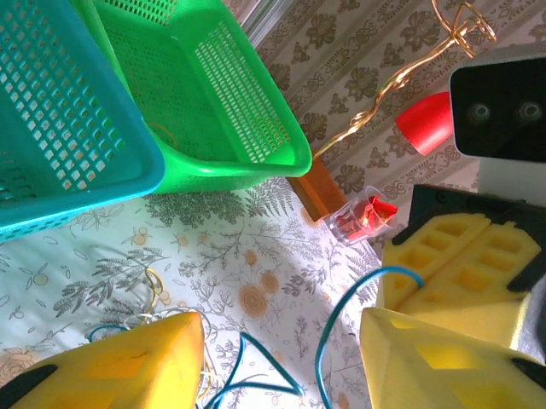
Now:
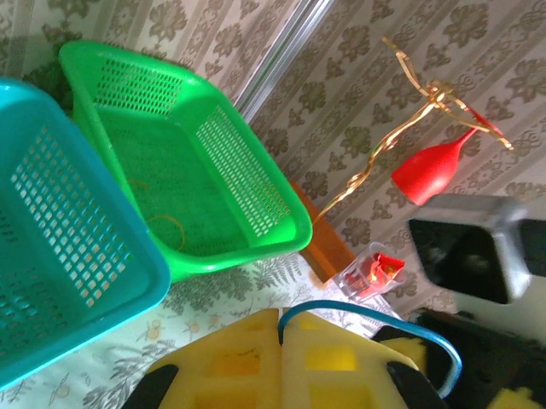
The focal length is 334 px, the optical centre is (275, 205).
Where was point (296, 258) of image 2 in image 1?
[289, 194]
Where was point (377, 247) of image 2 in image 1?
[372, 191]
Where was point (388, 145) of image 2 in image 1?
[398, 83]
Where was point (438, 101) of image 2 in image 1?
[459, 36]
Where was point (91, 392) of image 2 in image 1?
[72, 285]
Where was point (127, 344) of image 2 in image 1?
[111, 246]
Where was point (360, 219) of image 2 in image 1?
[355, 166]
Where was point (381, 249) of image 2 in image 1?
[376, 193]
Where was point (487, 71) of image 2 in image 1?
[512, 14]
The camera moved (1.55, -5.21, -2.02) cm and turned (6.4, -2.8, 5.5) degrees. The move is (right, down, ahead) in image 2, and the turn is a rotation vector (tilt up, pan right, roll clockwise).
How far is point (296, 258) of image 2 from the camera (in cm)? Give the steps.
Same point in image 1: (289, 194)
Lens distortion: small
With the camera's turn undone = (289, 194) rotated by (-6.4, 2.8, -5.5) degrees = (306, 229)
Disparity in y = 229 - 258 = -29 px
Pixels from centre = 229 - 205 = 24 px
Depth = (focal length · move down - pixels from centre · move ahead) / disparity = (334 · (-5.21) - 24 · (-2.02)) / (-29) = (-1740.14 - (-48.48)) / (-29) = -1691.66 / (-29) = 58.3 cm
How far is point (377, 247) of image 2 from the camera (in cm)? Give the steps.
Same point in image 1: (372, 191)
Lens distortion: small
With the camera's turn undone = (372, 191) rotated by (-6.4, 2.8, -5.5) degrees = (390, 218)
Disparity in y = 218 - 247 = -29 px
Pixels from centre = 218 - 205 = 13 px
Depth = (focal length · move down - pixels from centre · move ahead) / disparity = (334 · (-5.21) - 13 · (-2.02)) / (-29) = (-1740.14 - (-26.26)) / (-29) = -1713.88 / (-29) = 59.1 cm
